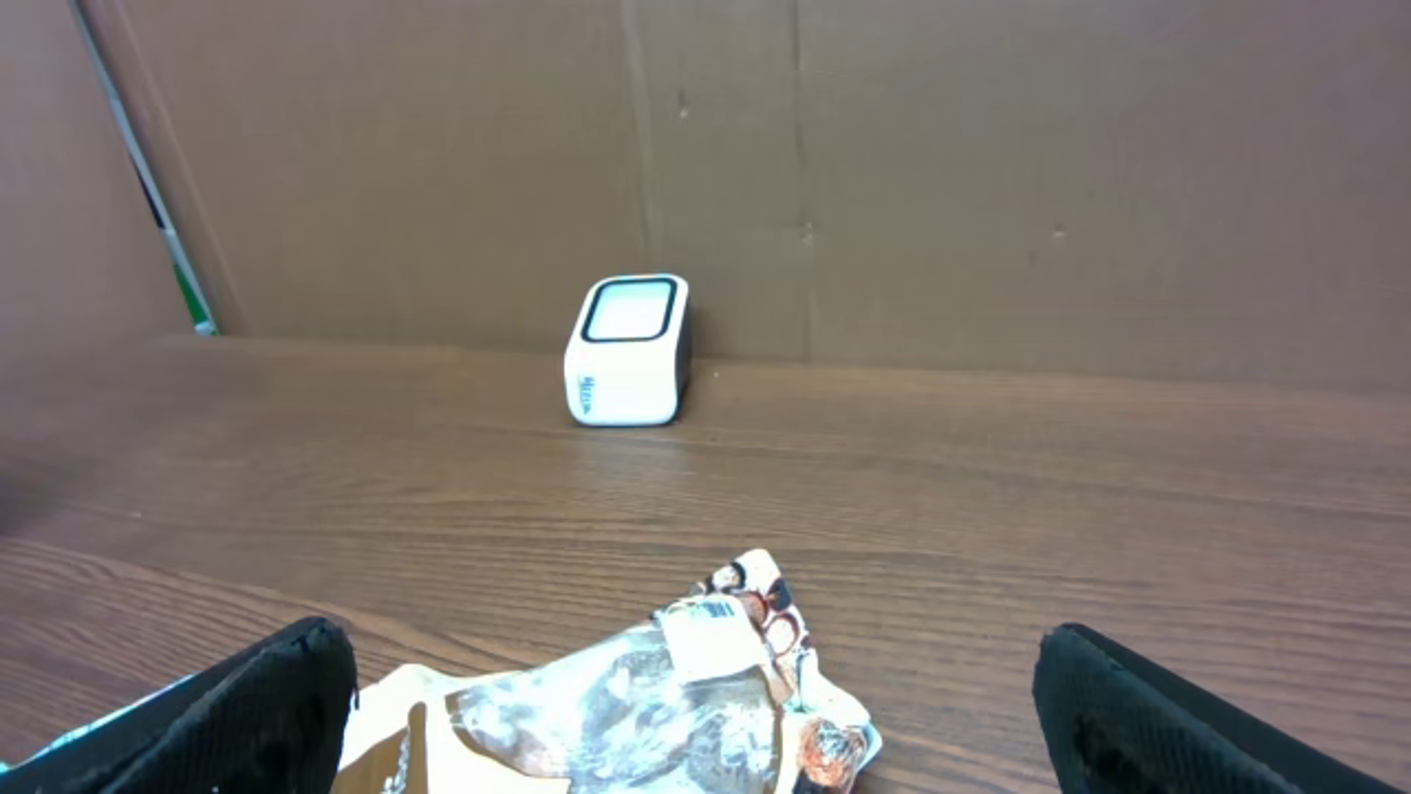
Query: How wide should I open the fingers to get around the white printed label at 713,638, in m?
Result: 0.037m
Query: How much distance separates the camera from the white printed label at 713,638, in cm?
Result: 30.9cm
